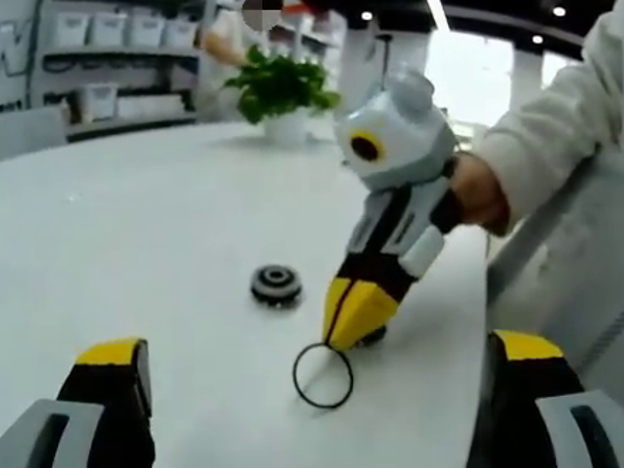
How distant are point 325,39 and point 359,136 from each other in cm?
434.8

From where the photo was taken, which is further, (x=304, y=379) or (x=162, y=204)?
(x=162, y=204)

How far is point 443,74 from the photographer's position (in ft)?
13.484

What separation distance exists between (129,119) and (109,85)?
1.094 feet

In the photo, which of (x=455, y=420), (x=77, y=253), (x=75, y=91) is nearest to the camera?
(x=455, y=420)

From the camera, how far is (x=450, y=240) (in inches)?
15.39

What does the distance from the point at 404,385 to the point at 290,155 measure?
68.6 centimetres

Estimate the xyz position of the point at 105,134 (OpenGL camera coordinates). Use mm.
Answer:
(-1762, 792, -2017)

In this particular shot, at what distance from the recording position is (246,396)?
16.3 centimetres

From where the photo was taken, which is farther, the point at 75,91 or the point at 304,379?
the point at 75,91

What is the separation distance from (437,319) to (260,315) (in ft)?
0.494

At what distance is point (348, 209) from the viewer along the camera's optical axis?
1.516 ft

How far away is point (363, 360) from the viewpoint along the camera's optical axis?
199mm

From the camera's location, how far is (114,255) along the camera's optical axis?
270 mm

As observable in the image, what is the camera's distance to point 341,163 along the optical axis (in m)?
0.737

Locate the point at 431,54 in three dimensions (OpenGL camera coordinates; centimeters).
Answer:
(202.5, 294.2, -409.1)

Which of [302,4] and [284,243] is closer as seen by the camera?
[284,243]

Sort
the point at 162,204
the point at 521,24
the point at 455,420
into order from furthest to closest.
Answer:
the point at 521,24
the point at 162,204
the point at 455,420

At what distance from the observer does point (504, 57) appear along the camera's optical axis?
358.6 cm

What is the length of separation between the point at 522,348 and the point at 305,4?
451.8cm

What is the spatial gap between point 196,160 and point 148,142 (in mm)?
336

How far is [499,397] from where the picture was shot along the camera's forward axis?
71 millimetres

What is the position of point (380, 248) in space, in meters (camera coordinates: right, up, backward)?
(0.048, -0.011, -0.208)
